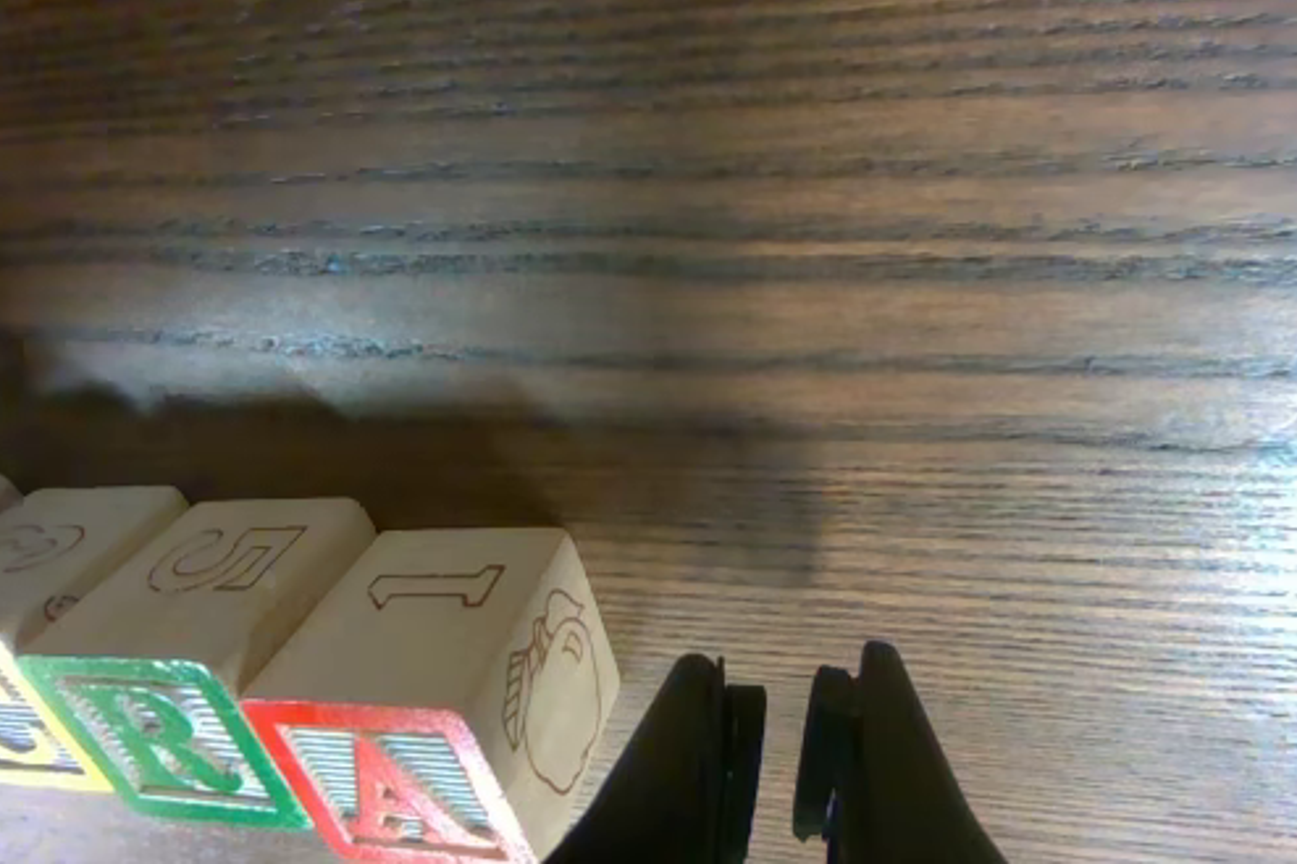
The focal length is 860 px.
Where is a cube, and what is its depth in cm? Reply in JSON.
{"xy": [431, 697], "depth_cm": 9.0}
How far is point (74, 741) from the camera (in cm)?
10.7
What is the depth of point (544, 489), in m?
0.111
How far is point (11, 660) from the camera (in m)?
0.100
